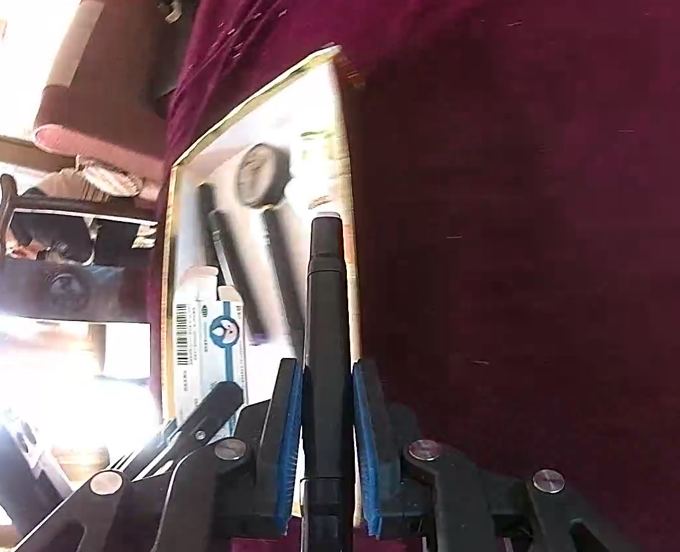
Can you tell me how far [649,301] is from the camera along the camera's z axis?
147mm

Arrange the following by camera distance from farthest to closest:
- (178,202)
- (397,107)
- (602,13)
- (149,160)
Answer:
(149,160), (178,202), (397,107), (602,13)

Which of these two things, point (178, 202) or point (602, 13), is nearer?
point (602, 13)

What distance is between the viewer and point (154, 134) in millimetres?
1286

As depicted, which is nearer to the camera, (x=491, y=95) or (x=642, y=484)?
(x=642, y=484)

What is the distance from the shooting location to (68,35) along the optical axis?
103.2 cm

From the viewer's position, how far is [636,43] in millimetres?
150

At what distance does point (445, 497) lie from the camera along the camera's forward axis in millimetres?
65

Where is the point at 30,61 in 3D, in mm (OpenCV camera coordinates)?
(-1889, -1327, 1688)

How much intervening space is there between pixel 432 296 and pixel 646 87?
17.2 cm

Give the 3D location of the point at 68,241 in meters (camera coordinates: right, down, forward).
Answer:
(-1.125, -0.141, 1.410)

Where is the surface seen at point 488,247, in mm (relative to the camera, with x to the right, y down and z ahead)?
(79, -15, 207)

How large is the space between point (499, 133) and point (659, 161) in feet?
0.304

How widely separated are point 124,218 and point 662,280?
0.888 meters

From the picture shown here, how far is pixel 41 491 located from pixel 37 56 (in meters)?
2.691

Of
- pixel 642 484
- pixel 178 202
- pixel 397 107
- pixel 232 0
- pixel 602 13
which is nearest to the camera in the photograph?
pixel 642 484

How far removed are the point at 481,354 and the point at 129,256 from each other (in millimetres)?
1744

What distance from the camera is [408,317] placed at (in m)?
0.235

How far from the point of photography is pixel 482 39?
0.711 ft

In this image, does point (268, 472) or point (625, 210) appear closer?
point (268, 472)

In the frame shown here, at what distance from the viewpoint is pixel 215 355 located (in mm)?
223

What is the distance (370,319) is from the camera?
0.251 meters

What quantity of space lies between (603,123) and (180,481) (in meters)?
0.227
